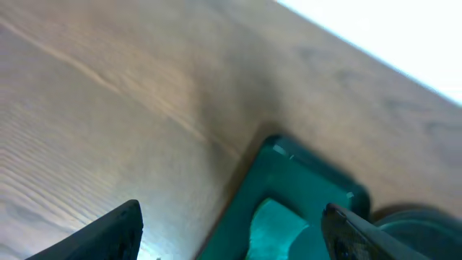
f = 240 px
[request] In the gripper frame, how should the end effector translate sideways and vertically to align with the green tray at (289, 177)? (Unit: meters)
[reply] 0.09m right, 0.16m down
